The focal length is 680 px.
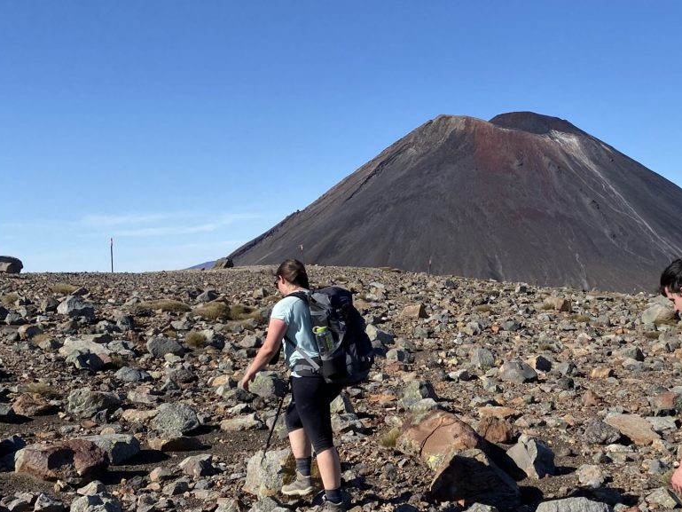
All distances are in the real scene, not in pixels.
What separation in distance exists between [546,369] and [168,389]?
5359mm

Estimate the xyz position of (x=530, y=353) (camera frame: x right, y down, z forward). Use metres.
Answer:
(3.15, 1.62, 11.18)

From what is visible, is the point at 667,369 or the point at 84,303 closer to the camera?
the point at 667,369

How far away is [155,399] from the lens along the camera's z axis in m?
7.97

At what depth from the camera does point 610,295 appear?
21453mm

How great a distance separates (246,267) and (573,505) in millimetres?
23080

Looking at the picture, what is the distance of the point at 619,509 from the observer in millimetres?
4790

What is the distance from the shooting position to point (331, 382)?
14.8 feet

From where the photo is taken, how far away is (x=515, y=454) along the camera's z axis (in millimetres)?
5840

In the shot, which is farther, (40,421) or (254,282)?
(254,282)

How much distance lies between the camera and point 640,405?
794 centimetres

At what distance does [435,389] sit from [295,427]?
424 centimetres

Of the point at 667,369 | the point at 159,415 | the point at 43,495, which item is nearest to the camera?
the point at 43,495

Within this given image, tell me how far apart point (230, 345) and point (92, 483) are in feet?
18.8

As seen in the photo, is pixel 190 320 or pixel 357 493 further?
pixel 190 320

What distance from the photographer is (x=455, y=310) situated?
15.2m

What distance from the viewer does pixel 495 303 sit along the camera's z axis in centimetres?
1689

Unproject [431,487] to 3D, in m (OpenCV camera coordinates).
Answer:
(0.68, 1.75, 5.09)

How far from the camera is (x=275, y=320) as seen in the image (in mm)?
4628

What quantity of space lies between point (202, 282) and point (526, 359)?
34.4 ft

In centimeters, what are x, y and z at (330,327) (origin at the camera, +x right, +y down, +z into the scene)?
(-7, 48, 450)

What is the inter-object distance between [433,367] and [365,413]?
287 centimetres

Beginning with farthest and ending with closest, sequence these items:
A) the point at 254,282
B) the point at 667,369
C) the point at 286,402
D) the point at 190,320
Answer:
the point at 254,282, the point at 190,320, the point at 667,369, the point at 286,402
